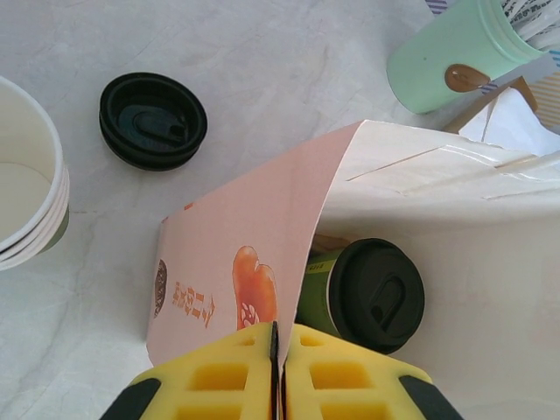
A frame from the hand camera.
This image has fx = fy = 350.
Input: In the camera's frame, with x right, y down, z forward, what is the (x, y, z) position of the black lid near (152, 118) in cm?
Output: [-11.2, -8.5, 31.3]
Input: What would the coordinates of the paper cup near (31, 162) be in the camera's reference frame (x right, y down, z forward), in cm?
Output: [-16.3, -3.3, 22.8]
